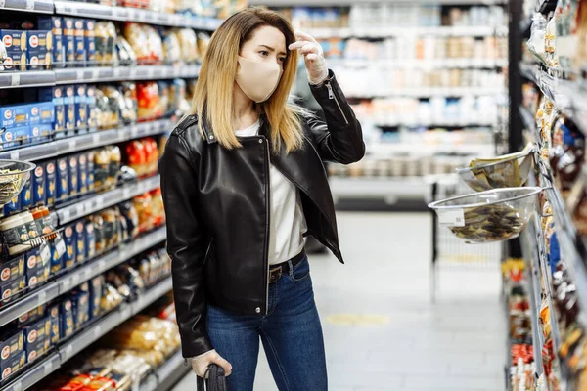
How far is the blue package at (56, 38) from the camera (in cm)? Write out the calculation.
Endpoints: (51, 15), (56, 67)
True size ≈ 22.4 cm
Size in the image = √((56 − 51)² + (67 − 15)²) = 52 px
Focal length ≈ 890 px
Distance = focal length × true size ÷ size in the image = 890 × 22.4 ÷ 52 = 383.4 cm
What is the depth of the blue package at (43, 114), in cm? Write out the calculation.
Endpoints: (29, 113), (54, 113)
True size ≈ 10.3 cm
Size in the image = 54 − 29 = 25 px
Distance = focal length × true size ÷ size in the image = 890 × 10.3 ÷ 25 = 366.7 cm
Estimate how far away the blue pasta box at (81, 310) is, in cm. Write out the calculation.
Endpoints: (81, 290), (81, 328)
True size ≈ 17.5 cm
Size in the image = 328 − 290 = 38 px
Distance = focal length × true size ÷ size in the image = 890 × 17.5 ÷ 38 = 409.9 cm
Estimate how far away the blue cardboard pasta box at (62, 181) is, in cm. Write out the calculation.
Endpoints: (62, 157), (63, 200)
True size ≈ 19.2 cm
Size in the image = √((63 − 62)² + (200 − 157)²) = 43 px
Distance = focal length × true size ÷ size in the image = 890 × 19.2 ÷ 43 = 397.4 cm
